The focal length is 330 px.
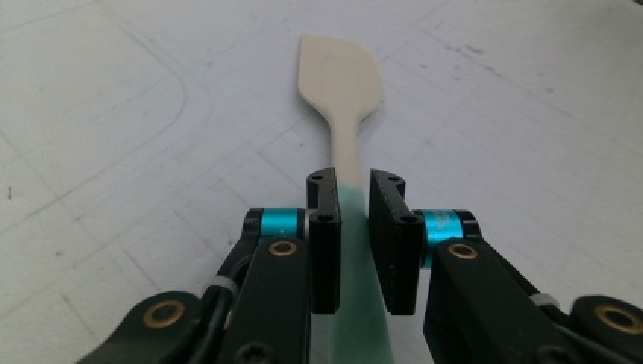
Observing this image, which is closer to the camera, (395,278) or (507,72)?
(395,278)

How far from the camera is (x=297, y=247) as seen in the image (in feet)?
0.228

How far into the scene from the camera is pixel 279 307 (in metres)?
0.054

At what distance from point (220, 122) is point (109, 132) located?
0.043 m

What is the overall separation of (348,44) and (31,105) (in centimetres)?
14.6

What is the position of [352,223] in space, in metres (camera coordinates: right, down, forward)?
(0.009, 0.013, 0.100)

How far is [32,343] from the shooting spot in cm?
9.1

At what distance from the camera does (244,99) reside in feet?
0.496

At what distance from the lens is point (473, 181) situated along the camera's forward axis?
0.144m

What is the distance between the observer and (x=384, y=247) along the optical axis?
3.29 inches

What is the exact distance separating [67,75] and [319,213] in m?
0.141

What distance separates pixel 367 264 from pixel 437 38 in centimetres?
16.4

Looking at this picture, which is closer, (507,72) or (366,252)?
(366,252)

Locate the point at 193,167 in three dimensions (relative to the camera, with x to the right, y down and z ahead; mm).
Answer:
(-50, -6, 128)

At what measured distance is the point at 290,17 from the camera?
191mm

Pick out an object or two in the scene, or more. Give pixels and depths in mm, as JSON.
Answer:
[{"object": "pale spatula", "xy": [341, 91], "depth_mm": 151}]

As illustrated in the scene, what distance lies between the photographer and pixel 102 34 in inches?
6.39

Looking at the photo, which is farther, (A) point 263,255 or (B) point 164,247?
(B) point 164,247
